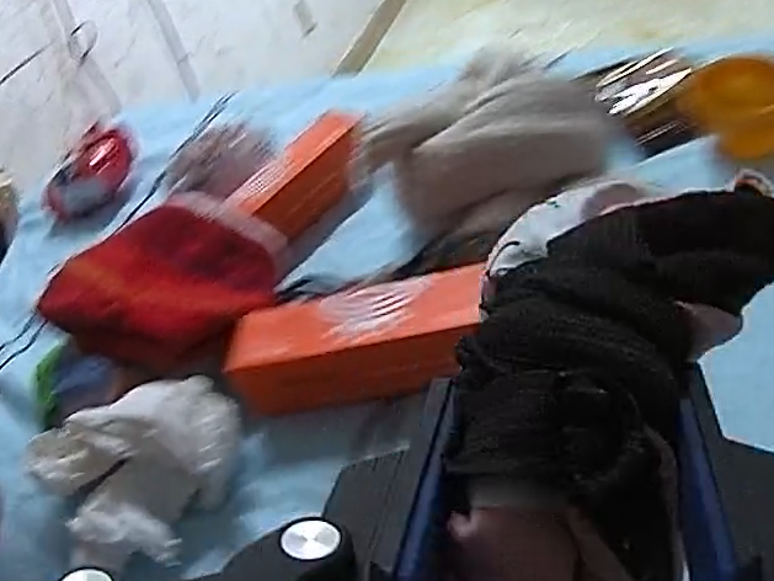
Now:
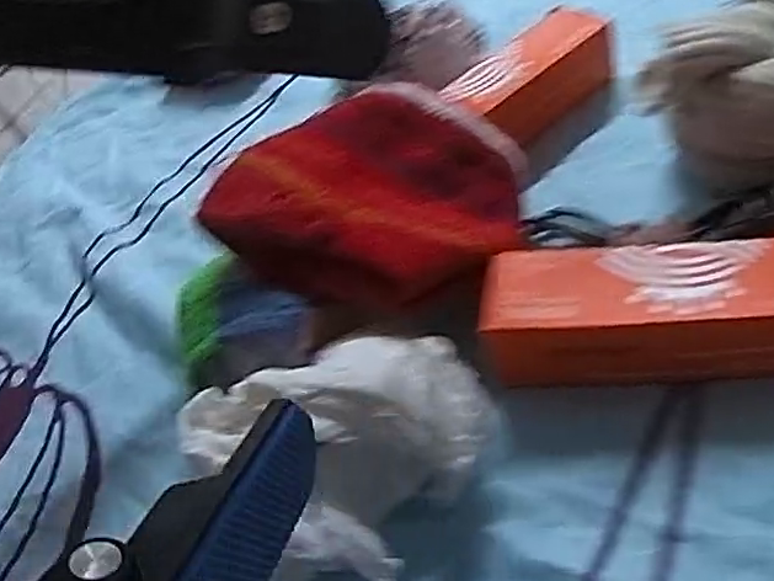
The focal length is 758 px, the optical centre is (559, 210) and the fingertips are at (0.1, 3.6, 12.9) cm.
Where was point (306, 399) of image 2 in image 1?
[102, 426]
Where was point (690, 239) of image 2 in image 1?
[385, 282]
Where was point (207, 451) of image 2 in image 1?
[44, 472]
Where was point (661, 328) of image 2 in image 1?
[346, 352]
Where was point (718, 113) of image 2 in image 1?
[411, 182]
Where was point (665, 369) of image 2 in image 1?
[366, 387]
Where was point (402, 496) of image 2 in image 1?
[185, 498]
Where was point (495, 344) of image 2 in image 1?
[241, 379]
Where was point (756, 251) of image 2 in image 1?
[426, 284]
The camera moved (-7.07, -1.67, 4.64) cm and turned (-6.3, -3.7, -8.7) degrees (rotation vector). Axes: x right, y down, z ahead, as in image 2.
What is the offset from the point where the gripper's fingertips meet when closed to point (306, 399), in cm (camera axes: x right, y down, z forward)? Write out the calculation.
Match in image 1: (102, 426)
Lens distortion: too large to triangulate
Estimated depth: about 14.3 cm
Right of the camera: about -5.1 cm
Down from the camera: about 3.8 cm
Offset = (right, down, depth) - fingertips = (-5.1, 3.8, 14.3) - (0.1, 3.6, 12.9) = (-5.2, 0.2, 1.4) cm
Would the fingertips close on that exact spot? no
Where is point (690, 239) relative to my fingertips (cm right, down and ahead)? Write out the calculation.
Match in image 1: (385, 282)
Lens distortion: small
Corrected for the turn = (385, 282) rotated by (6.3, 3.7, 8.7) degrees = (434, 175)
Shift in x = 434 - 690 = -256 px
Pixels from centre = 434 - 559 = -125 px
Depth = (focal length * move right - pixels from centre * move ahead) / shift = (758 * (-7.07) - (-125) * 4.64) / (-256) = (-5359.06 - (-580)) / (-256) = -4779.06 / (-256) = 18.7 cm
Right of the camera = (x - centre x) * depth / focal length = (690 - 559) * 18.7 / 758 = 3.2 cm
Down from the camera = (y - centre y) * depth / focal length = (239 - 210) * 18.7 / 758 = 0.7 cm
Offset = (right, down, depth) - fingertips = (3.2, 0.7, 18.7) - (0.1, 3.6, 12.9) = (3.1, -2.9, 5.8) cm
Would the fingertips close on that exact spot? no
